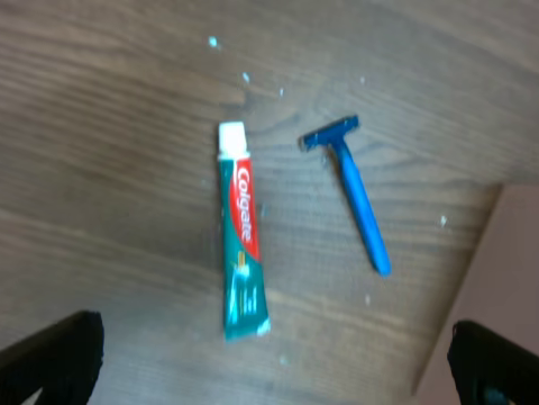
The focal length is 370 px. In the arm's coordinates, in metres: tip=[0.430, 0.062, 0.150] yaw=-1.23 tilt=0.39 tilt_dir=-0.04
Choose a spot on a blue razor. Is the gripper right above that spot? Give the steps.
Blue razor: at (326, 136)
Where the gripper would land: (239, 235)
Gap right in the picture ≈ 0.059 m
Gap up in the picture ≈ 0.065 m
Picture right, in the arm's axes = (cos(yaw), sin(yaw)) = (cos(-1.23), sin(-1.23)) = (0.334, -0.942)
Picture up, in the arm's axes = (-sin(yaw), cos(yaw)) = (0.942, 0.334)
Move = gap right · picture right + gap up · picture up = 0.059 · (0.334, -0.942) + 0.065 · (0.942, 0.334) = (0.081, -0.034) m
Goal = tip + move = (0.430, 0.062) + (0.081, -0.034) = (0.511, 0.028) m
Distance to move = √(0.081² + (-0.034)²) = 0.088 m
Lined up (within 0.02 m)? 0.088 ≥ 0.02, so no
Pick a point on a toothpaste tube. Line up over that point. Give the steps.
Toothpaste tube: at (246, 309)
Where the gripper would land: (239, 235)
Gap right in the picture ≈ 0.005 m
Gap up in the picture ≈ -0.054 m
Picture right, in the arm's axes = (cos(yaw), sin(yaw)) = (cos(-1.23), sin(-1.23)) = (0.334, -0.942)
Picture up, in the arm's axes = (-sin(yaw), cos(yaw)) = (0.942, 0.334)
Move = gap right · picture right + gap up · picture up = 0.005 · (0.334, -0.942) + (-0.054) · (0.942, 0.334) = (-0.049, -0.023) m
Goal = tip + move = (0.430, 0.062) + (-0.049, -0.023) = (0.381, 0.039) m
Distance to move = √((-0.049)² + (-0.023)²) = 0.054 m
Lined up before moving (within 0.02 m)? 0.054 ≥ 0.02, so no
